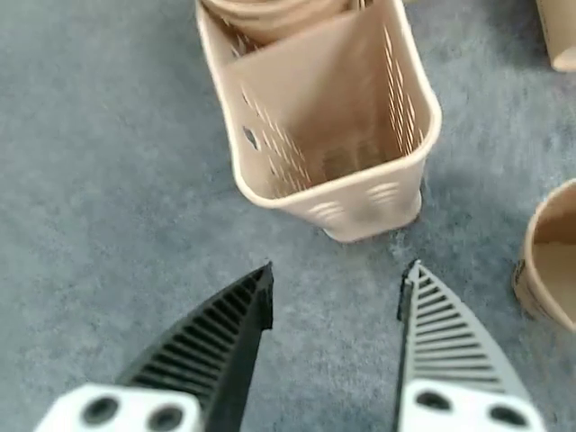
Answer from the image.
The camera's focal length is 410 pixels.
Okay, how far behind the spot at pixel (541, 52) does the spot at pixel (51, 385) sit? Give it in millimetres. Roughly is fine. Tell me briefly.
By about 52 millimeters.
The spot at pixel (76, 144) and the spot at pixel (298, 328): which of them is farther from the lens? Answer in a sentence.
It would be the spot at pixel (76, 144).
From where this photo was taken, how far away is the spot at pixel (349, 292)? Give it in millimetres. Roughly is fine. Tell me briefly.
Close to 280 millimeters.
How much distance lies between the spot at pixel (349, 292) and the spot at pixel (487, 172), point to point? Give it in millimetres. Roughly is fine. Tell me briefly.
About 122 millimeters apart.
